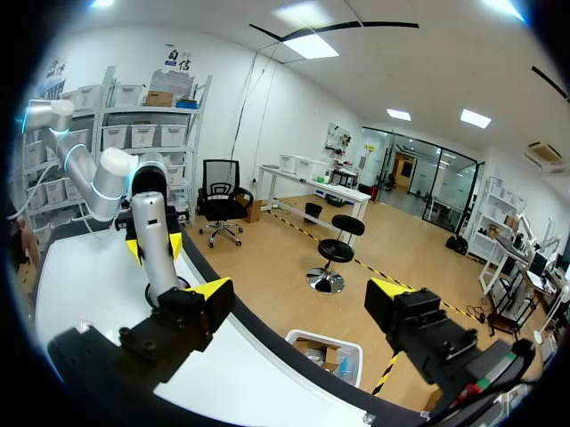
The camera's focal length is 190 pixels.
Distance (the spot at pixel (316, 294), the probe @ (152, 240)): 1.53 meters
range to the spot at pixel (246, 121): 2.57 meters
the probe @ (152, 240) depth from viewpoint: 0.19 meters
